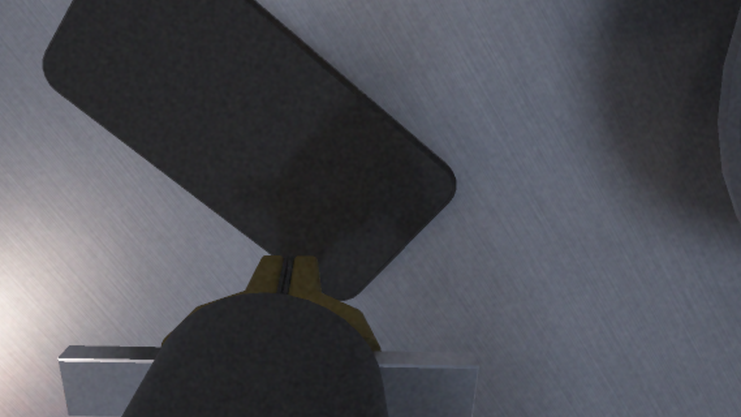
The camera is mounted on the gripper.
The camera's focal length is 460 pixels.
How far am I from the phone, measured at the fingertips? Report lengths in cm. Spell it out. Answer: Six centimetres.
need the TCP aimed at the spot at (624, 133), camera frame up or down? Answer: Up.
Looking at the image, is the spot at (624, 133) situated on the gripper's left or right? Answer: Right.
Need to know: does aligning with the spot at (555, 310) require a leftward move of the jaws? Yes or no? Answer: No.
